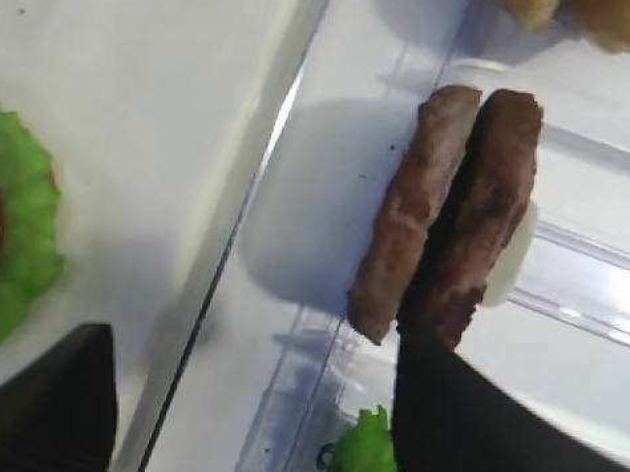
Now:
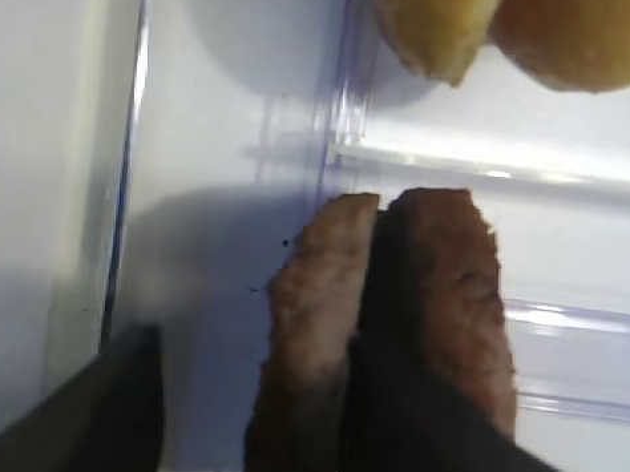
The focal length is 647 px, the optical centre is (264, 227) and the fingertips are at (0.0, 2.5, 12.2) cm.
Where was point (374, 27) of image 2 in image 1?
[495, 0]
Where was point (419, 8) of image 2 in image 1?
out of view
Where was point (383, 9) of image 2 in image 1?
out of view
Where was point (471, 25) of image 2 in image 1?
out of view
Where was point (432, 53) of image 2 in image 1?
out of view
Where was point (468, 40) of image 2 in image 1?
out of view
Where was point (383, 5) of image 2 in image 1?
out of view
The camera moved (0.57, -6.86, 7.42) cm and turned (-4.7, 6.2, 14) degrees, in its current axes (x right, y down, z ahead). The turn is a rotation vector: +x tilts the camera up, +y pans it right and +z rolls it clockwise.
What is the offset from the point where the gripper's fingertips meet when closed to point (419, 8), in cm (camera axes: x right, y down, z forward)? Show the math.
In image 1: out of view, so can't triangulate
Depth ≈ 11.9 cm
Right of the camera = (x − centre x) × depth ÷ focal length = (419 − 264) × 11.9 ÷ 647 = 2.9 cm
Down from the camera = (y − centre y) × depth ÷ focal length = (8 − 227) × 11.9 ÷ 647 = -4.0 cm
Offset = (right, down, depth) − fingertips = (2.9, -4.0, 11.9) − (0.0, 2.5, 12.2) = (2.9, -6.5, -0.3) cm
Would closing now pinch that exact spot? no
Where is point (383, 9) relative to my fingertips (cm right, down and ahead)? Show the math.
In image 1: out of view, so can't triangulate
Depth ≈ 13.0 cm
Right of the camera = (x − centre x) × depth ÷ focal length = (383 − 264) × 13.0 ÷ 647 = 2.4 cm
Down from the camera = (y − centre y) × depth ÷ focal length = (9 − 227) × 13.0 ÷ 647 = -4.4 cm
Offset = (right, down, depth) − fingertips = (2.4, -4.4, 13.0) − (0.0, 2.5, 12.2) = (2.4, -6.9, 0.8) cm
Would closing now pinch that exact spot? no
